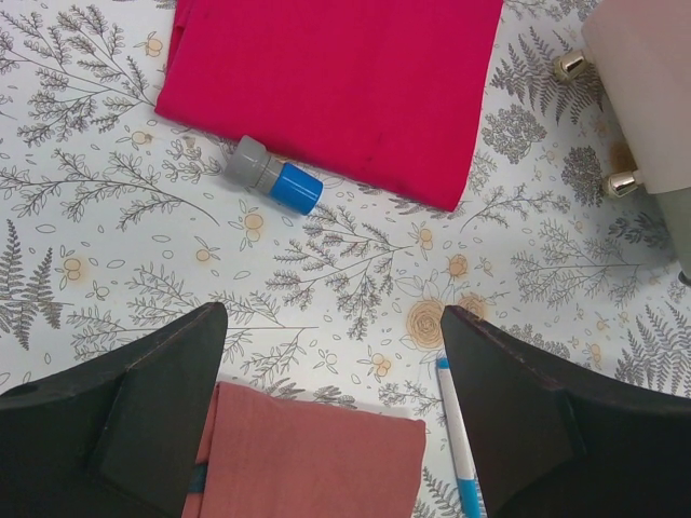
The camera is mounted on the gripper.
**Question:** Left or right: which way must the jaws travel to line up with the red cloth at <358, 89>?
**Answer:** right

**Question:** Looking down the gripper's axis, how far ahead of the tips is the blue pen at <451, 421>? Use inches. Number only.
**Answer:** 1.4

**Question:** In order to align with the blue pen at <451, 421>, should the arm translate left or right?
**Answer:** right

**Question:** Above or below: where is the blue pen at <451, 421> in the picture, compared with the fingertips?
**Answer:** Below

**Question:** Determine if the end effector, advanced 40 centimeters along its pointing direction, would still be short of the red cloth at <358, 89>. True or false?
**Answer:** False

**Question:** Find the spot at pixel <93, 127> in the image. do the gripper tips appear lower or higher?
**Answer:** Lower

